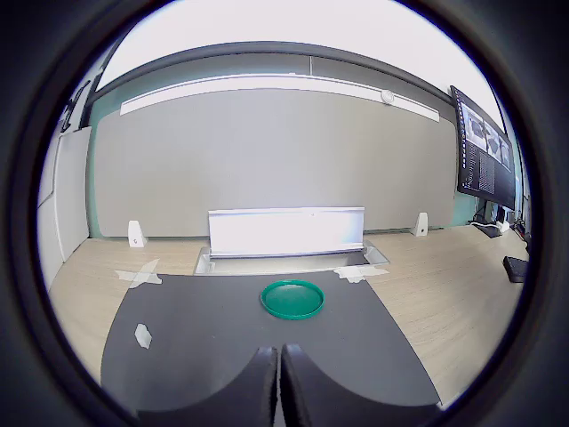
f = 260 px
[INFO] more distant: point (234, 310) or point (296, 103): point (296, 103)
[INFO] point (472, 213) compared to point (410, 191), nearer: point (410, 191)
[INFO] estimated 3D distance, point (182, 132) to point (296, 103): 8.9 in
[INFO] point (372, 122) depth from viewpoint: 18.1 in
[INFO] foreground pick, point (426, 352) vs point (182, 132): point (426, 352)
